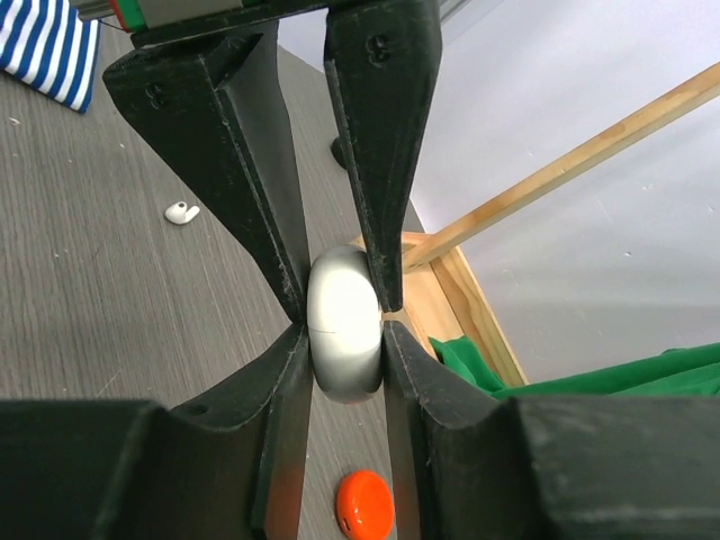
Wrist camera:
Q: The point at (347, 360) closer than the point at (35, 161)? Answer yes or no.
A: yes
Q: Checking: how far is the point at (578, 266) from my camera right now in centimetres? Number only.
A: 61.0
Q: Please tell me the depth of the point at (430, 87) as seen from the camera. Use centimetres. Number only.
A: 9.0
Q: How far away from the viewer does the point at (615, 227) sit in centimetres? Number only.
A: 58.6
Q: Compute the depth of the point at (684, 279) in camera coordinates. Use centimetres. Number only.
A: 54.1
